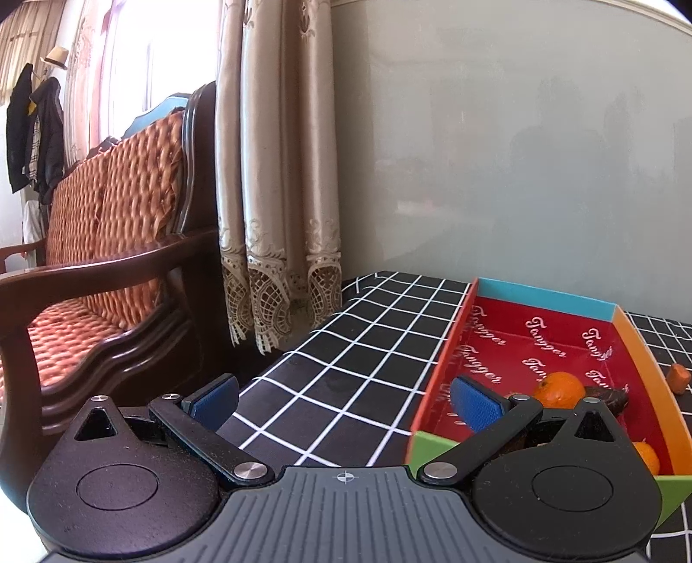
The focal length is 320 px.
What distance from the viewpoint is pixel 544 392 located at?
0.587 feet

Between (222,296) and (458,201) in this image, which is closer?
(458,201)

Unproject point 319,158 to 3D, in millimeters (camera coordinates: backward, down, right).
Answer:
(-488, -225, -43)

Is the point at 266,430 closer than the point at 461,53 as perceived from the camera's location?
Yes

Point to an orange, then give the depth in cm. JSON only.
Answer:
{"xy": [558, 390], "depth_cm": 17.3}

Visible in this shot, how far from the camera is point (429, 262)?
0.55 metres

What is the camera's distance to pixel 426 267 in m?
0.55

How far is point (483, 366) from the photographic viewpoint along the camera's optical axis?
0.27m

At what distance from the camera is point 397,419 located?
0.22 m

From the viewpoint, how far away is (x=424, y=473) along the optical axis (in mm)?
60

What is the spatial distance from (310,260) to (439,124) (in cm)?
32.0

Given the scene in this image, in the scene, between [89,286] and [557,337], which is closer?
[557,337]

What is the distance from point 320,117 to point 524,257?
0.40 m

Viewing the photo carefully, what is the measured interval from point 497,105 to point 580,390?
1.433ft

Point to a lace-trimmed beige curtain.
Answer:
[277, 182]

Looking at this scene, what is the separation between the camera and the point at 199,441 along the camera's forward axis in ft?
0.23

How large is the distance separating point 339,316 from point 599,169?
452 millimetres

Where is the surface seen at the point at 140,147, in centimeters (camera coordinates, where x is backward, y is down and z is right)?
(-61.1, -36.9, -50.1)

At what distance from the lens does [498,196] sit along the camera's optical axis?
452 mm
